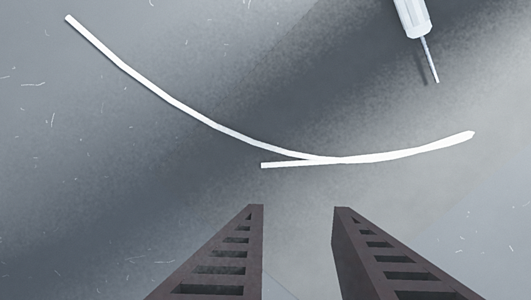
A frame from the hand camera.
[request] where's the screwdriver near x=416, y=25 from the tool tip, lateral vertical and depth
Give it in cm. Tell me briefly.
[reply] Travel 11.5 cm to the right, 4.6 cm up and 25.6 cm forward.
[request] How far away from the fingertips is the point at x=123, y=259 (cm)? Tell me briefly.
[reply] About 36.6 cm.
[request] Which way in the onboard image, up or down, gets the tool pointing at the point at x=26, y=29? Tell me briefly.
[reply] The gripper should go up.
